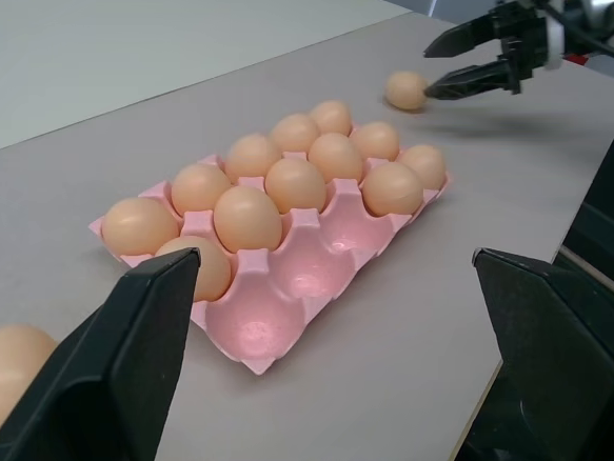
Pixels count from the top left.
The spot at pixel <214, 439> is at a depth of 183mm.
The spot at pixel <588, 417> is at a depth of 65mm.
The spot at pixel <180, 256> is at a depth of 93mm.
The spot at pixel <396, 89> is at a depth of 437mm.
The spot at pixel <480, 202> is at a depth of 350mm.
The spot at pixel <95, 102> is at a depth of 381mm.
